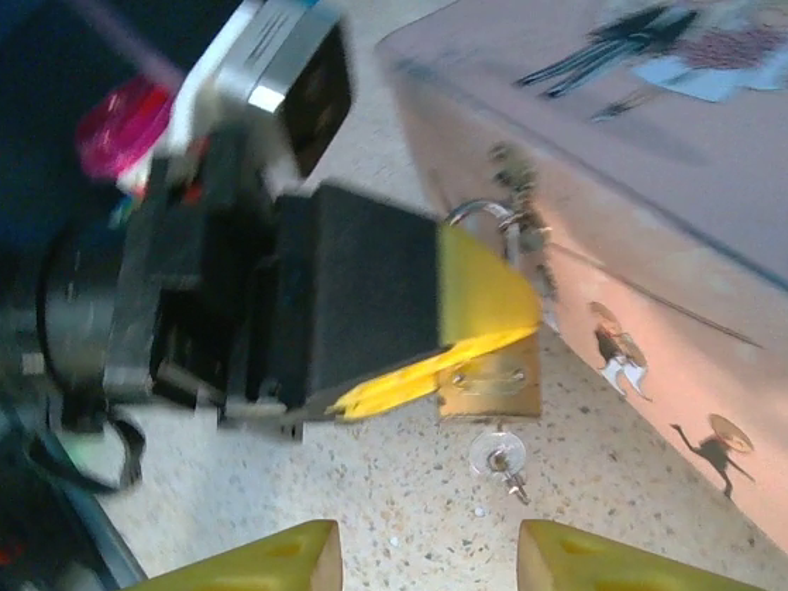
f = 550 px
Prompt: Check whether the end effector's approach axis comes within 3 cm of the padlock at pixel (492, 384).
Response: yes

Prompt: How far past the fingertips, in the pointing direction, is the padlock at pixel (492, 384), in cm?
Response: around 6.7 cm

